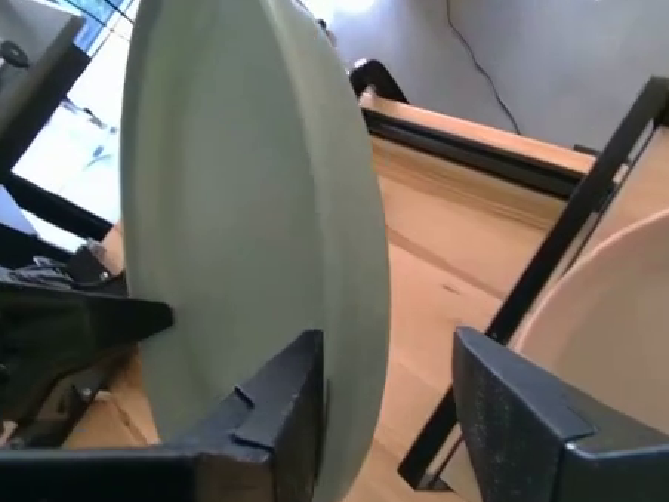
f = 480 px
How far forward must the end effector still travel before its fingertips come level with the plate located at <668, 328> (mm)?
Approximately 79 mm

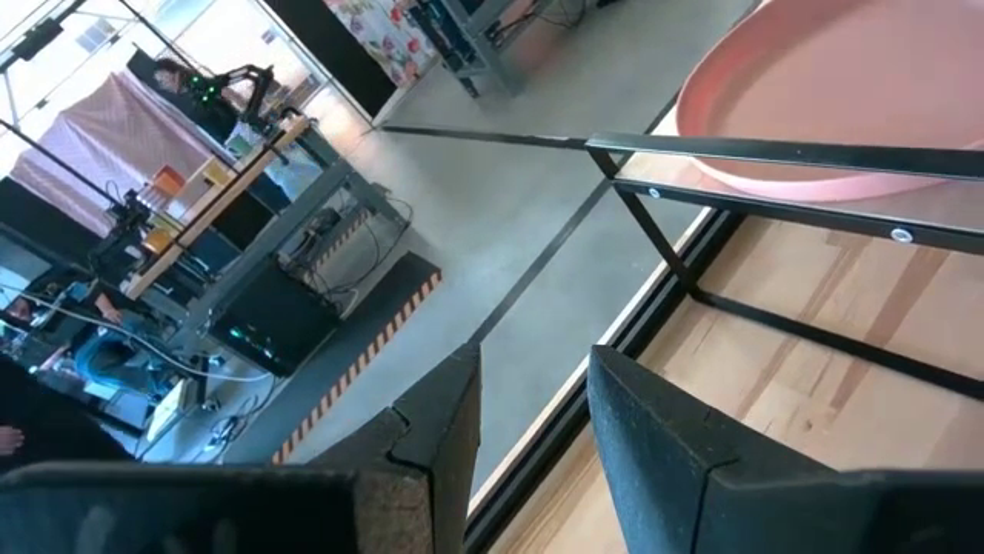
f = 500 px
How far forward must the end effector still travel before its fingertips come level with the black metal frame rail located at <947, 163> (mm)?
Approximately 68 mm

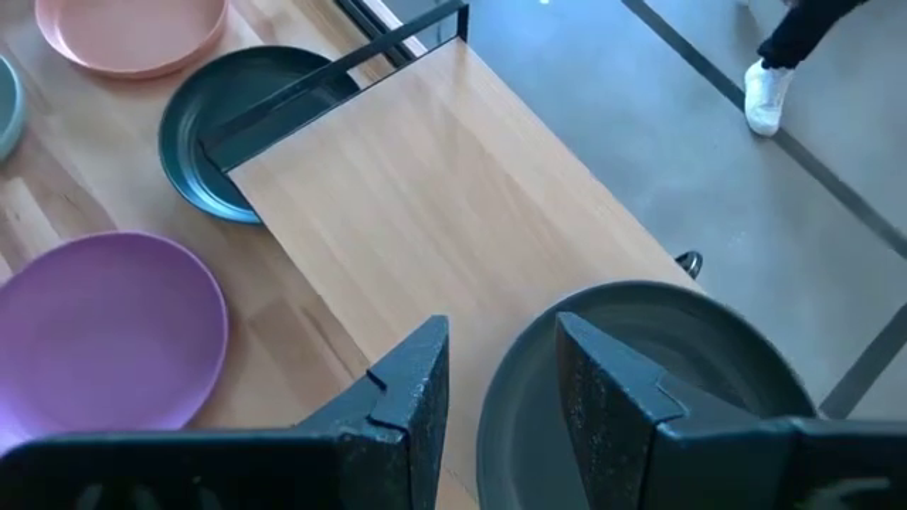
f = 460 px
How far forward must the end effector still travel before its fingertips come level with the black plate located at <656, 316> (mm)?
Approximately 131 mm

